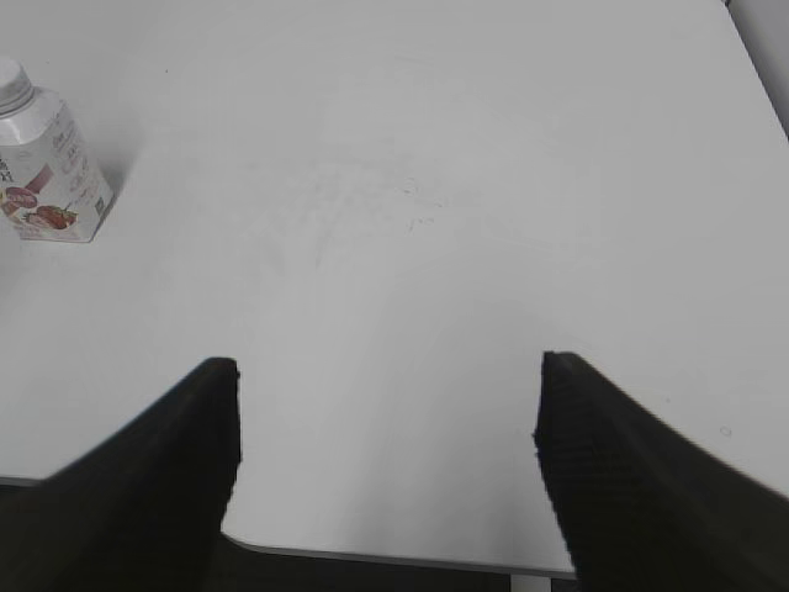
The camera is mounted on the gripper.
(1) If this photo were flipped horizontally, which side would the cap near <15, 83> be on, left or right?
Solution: right
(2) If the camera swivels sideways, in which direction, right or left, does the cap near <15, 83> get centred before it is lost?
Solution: left
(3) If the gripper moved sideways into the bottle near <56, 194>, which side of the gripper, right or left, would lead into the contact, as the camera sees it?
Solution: left
